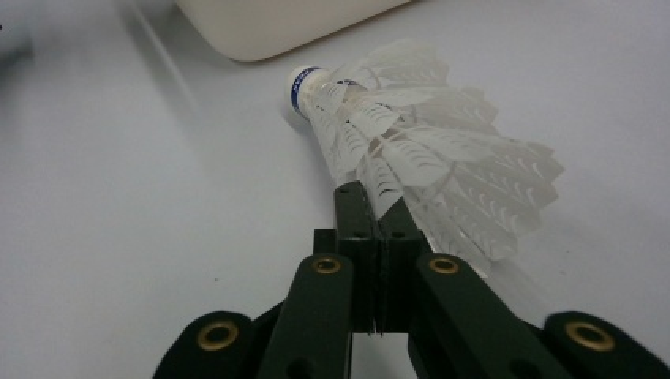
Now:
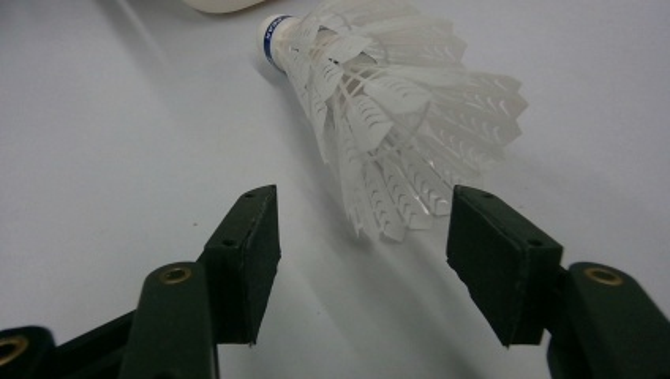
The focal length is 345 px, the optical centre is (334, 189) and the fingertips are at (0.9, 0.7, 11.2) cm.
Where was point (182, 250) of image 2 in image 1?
[202, 307]
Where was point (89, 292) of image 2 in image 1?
[109, 349]
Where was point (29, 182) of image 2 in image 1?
[62, 228]
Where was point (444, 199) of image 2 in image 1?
[475, 263]
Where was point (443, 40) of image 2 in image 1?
[473, 104]
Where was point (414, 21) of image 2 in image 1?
[444, 84]
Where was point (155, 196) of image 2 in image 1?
[180, 247]
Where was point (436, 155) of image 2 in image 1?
[465, 214]
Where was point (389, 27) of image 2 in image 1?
[418, 88]
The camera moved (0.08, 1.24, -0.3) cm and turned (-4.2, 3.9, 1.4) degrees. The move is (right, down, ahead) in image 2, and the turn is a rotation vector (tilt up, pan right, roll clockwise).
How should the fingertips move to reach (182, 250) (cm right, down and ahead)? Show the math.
In image 1: (202, 307)
Lens distortion: small
Without the rotation = (202, 307) rotated by (4.2, -3.9, -1.4) degrees = (180, 286)
Shift in y = 286 - 250 = 36 px
Pixels from centre = 286 - 189 = 97 px
Depth = (focal length * move down - pixels from centre * move ahead) / shift = (345 * 1.24 - 97 * (-0.3)) / 36 = (427.8 - (-29.1)) / 36 = 456.9 / 36 = 12.7 cm
Right of the camera = (x - centre x) * depth / focal length = (182 - 334) * 12.7 / 345 = -5.6 cm
Down from the camera = (y - centre y) * depth / focal length = (250 - 189) * 12.7 / 345 = 2.2 cm
Offset = (right, down, depth) - fingertips = (-5.6, 2.2, 12.7) - (0.9, 0.7, 11.2) = (-6.5, 1.5, 1.5) cm
Would closing now pinch that exact spot? no
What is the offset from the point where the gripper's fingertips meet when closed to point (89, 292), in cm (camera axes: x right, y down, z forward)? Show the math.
In image 1: (109, 349)
Lens distortion: small
Without the rotation = (109, 349) rotated by (4.2, -3.9, -1.4) degrees = (86, 332)
Shift in y = 332 - 292 = 40 px
Pixels from centre = 332 - 189 = 143 px
Depth = (focal length * move down - pixels from centre * move ahead) / shift = (345 * 1.24 - 143 * (-0.3)) / 40 = (427.8 - (-42.9)) / 40 = 470.7 / 40 = 11.8 cm
Right of the camera = (x - centre x) * depth / focal length = (89 - 334) * 11.8 / 345 = -8.4 cm
Down from the camera = (y - centre y) * depth / focal length = (292 - 189) * 11.8 / 345 = 3.5 cm
Offset = (right, down, depth) - fingertips = (-8.4, 3.5, 11.8) - (0.9, 0.7, 11.2) = (-9.3, 2.8, 0.6) cm
Would closing now pinch that exact spot? no
